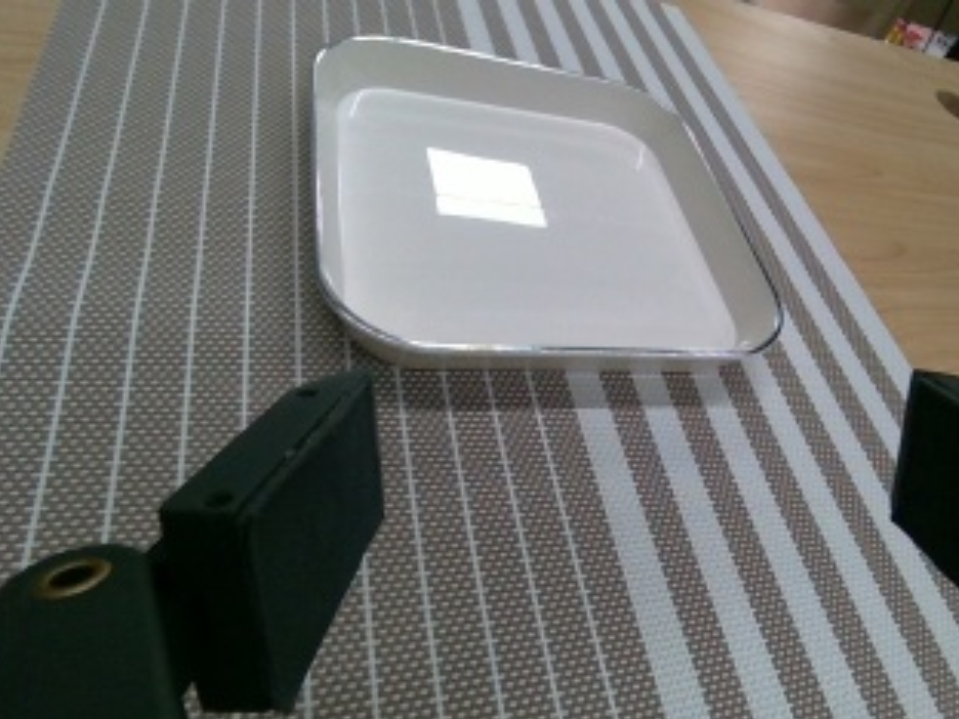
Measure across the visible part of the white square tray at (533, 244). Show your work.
Real span ≈ 14.8 cm
Edges: (318, 202), (726, 202)
Span in the image = 726 − 318 = 408 px
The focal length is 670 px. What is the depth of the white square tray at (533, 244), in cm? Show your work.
Depth = focal length × real span / span in the image = 670 × 14.8 / 408 = 24.3 cm
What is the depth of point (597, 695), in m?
0.150
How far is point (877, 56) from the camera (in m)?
0.488
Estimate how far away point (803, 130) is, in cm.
36.7
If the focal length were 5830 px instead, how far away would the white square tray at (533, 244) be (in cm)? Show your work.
Depth = focal length × real span / span in the image = 5830 × 14.8 / 408 = 211.5 cm
